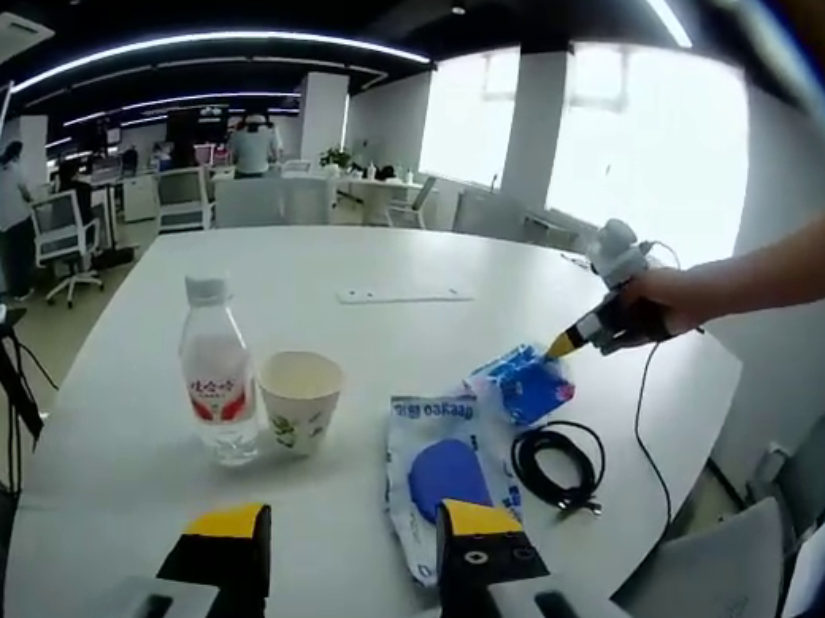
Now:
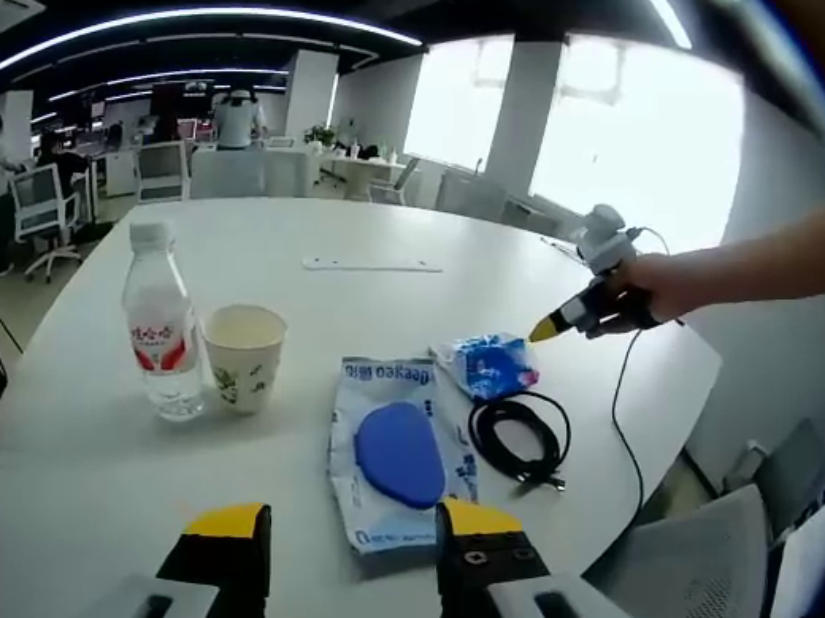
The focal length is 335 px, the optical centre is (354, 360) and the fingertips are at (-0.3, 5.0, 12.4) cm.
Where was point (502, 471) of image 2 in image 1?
[544, 499]
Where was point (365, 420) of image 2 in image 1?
[417, 459]
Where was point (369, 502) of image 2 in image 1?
[427, 536]
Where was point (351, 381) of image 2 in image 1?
[401, 419]
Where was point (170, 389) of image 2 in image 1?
[228, 436]
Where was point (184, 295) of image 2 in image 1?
[244, 348]
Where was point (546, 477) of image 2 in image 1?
[584, 502]
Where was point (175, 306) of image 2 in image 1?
[234, 359]
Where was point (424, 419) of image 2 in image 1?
[471, 453]
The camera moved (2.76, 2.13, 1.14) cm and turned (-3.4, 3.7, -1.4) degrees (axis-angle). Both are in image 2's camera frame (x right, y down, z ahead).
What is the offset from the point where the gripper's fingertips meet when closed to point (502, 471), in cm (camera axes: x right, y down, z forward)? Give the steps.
Match in image 1: (544, 499)
Lens distortion: too large to triangulate
Estimated depth ≈ 28.5 cm
Right of the camera ≈ 14.1 cm
Down from the camera ≈ 10.6 cm
From the fingertips = (right, down, depth) - fingertips = (14.1, 10.6, 28.5) - (-0.3, 5.0, 12.4) = (14.4, 5.6, 16.1) cm
Between the fingers? no
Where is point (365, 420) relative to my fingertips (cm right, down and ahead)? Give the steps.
Match in image 1: (417, 459)
Lens distortion: too large to triangulate
Estimated depth ≈ 30.0 cm
Right of the camera = (x - centre x) · depth / focal length = (365 - 354) · 30.0 / 335 = 1.0 cm
Down from the camera = (y - centre y) · depth / focal length = (420 - 360) · 30.0 / 335 = 5.4 cm
From the fingertips = (right, down, depth) - fingertips = (1.0, 5.4, 30.0) - (-0.3, 5.0, 12.4) = (1.3, 0.4, 17.6) cm
Between the fingers? no
